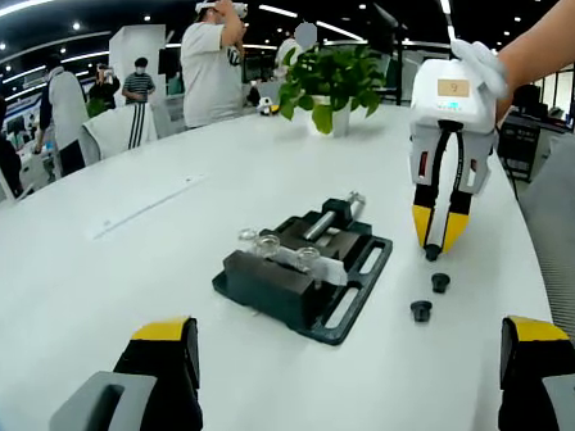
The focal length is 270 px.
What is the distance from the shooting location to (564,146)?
9.90 inches

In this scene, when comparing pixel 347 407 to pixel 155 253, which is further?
pixel 155 253

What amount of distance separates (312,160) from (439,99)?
1.510 feet

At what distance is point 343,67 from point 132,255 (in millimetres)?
680

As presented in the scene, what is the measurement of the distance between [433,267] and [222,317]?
22.5 centimetres

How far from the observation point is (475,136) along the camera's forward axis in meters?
0.205

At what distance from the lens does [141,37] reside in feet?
11.232

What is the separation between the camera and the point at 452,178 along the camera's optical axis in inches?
18.39

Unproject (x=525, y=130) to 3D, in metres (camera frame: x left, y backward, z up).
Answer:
(-2.295, -1.810, 0.857)

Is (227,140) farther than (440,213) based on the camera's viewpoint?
Yes

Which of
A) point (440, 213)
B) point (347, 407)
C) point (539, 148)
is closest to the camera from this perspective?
point (347, 407)

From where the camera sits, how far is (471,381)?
13.9cm

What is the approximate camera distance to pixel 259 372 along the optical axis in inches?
7.06

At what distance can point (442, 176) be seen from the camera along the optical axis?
48.4 cm

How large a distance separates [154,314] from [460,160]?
0.339 meters

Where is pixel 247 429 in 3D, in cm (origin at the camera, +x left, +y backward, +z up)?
(3.5, -13.8, -13.9)

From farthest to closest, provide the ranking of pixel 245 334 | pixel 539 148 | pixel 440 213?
pixel 539 148
pixel 440 213
pixel 245 334

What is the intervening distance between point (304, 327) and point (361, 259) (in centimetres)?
10.8

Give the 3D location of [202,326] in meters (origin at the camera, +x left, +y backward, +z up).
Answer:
(0.080, -0.222, -0.098)

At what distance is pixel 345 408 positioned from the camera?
146 mm

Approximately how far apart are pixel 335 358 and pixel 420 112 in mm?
205

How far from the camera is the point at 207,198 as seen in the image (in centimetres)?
47.6

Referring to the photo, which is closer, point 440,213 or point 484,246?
point 484,246
